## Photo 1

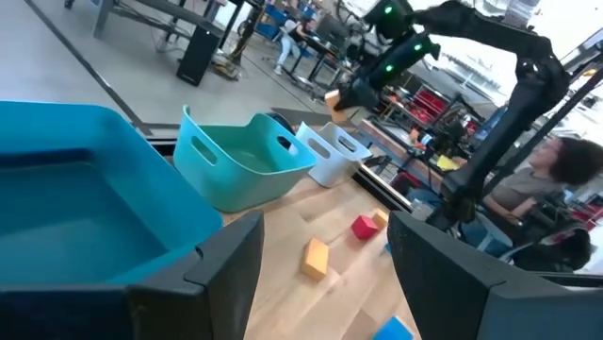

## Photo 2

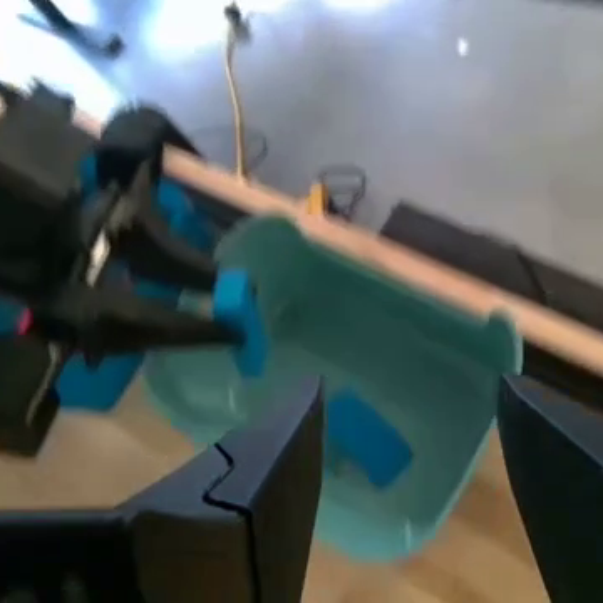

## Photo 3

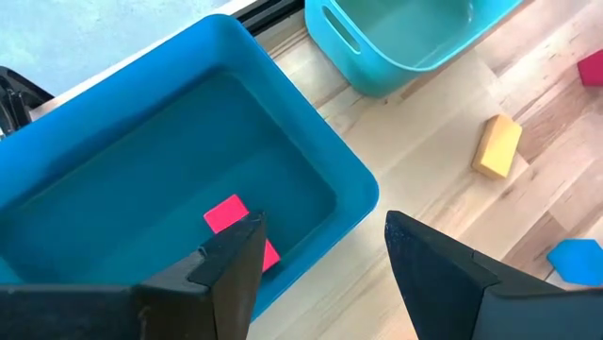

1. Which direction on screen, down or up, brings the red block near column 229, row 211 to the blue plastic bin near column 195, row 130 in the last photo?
up
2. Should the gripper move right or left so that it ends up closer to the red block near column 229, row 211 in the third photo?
left
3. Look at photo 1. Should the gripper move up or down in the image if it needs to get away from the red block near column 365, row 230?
up
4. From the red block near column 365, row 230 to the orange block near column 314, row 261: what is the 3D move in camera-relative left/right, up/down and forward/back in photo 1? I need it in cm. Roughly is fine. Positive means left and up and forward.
9, -1, -14
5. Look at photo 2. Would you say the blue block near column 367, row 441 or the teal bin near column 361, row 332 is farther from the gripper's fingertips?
teal bin
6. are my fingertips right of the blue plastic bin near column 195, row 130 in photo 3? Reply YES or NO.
YES.
